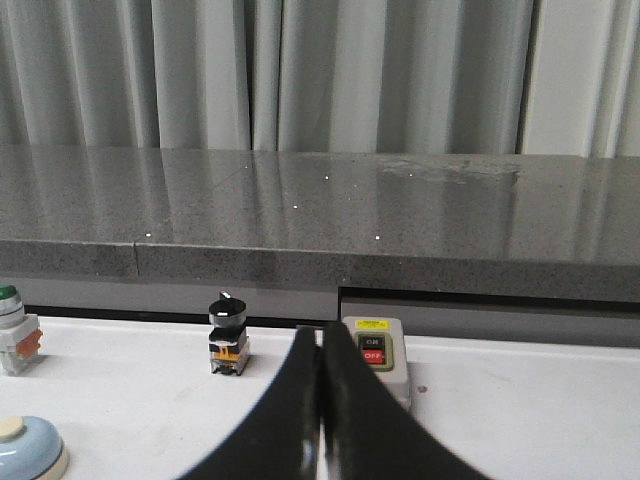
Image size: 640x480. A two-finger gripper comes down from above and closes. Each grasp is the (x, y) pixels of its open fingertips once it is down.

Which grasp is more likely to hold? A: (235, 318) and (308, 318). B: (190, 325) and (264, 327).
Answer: B

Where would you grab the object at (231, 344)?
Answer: [[199, 324], [257, 324]]

